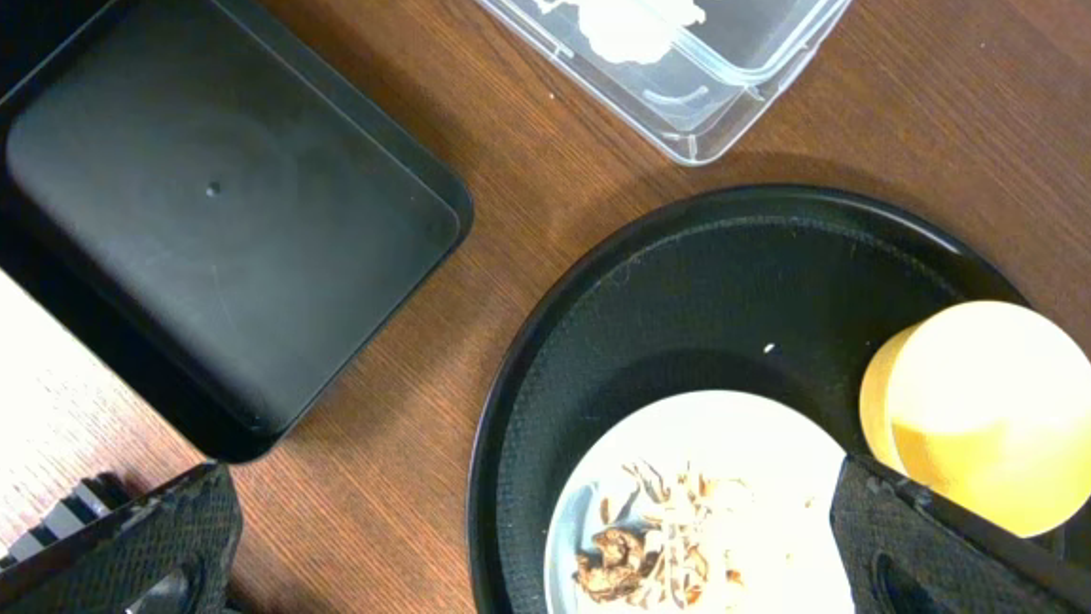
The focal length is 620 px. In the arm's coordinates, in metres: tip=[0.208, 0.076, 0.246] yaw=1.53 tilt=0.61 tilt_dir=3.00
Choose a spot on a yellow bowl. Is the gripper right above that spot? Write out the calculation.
Yellow bowl: pixel (995, 415)
Where the gripper would land: (506, 402)
Error right in the picture ≈ 0.281 m
Error up in the picture ≈ -0.006 m
Picture right, in the arm's axes = (cos(yaw), sin(yaw)) = (cos(1.53), sin(1.53)) = (0.041, 0.999)
Picture up, in the arm's axes = (-sin(yaw), cos(yaw)) = (-0.999, 0.041)
Move = error right · picture right + error up · picture up = 0.281 · (0.041, 0.999) + (-0.006) · (-0.999, 0.041) = (0.018, 0.280) m
Goal = tip + move = (0.208, 0.076) + (0.018, 0.280) = (0.226, 0.356) m
Length of the move = √(0.018² + 0.280²) = 0.281 m
Lined up (within 0.02 m)? 0.281 ≥ 0.02, so no
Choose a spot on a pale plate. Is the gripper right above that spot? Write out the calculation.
Pale plate: pixel (730, 434)
Where the gripper would land: (506, 402)
Error right in the picture ≈ 0.127 m
Error up in the picture ≈ -0.017 m
Picture right, in the arm's axes = (cos(yaw), sin(yaw)) = (cos(1.53), sin(1.53)) = (0.041, 0.999)
Picture up, in the arm's axes = (-sin(yaw), cos(yaw)) = (-0.999, 0.041)
Move = error right · picture right + error up · picture up = 0.127 · (0.041, 0.999) + (-0.017) · (-0.999, 0.041) = (0.022, 0.126) m
Goal = tip + move = (0.208, 0.076) + (0.022, 0.126) = (0.230, 0.202) m
Length of the move = √(0.022² + 0.126²) = 0.128 m
Lined up (within 0.02 m)? 0.128 ≥ 0.02, so no
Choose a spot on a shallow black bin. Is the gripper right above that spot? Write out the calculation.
Shallow black bin: pixel (199, 216)
Where the gripper would land: (506, 402)
Error right in the picture ≈ -0.176 m
Error up in the picture ≈ 0.101 m
Picture right, in the arm's axes = (cos(yaw), sin(yaw)) = (cos(1.53), sin(1.53)) = (0.041, 0.999)
Picture up, in the arm's axes = (-sin(yaw), cos(yaw)) = (-0.999, 0.041)
Move = error right · picture right + error up · picture up = -0.176 · (0.041, 0.999) + 0.101 · (-0.999, 0.041) = (-0.108, -0.172) m
Goal = tip + move = (0.208, 0.076) + (-0.108, -0.172) = (0.100, -0.096) m
Length of the move = √((-0.108)² + (-0.172)²) = 0.203 m
Lined up (within 0.02 m)? 0.203 ≥ 0.02, so no
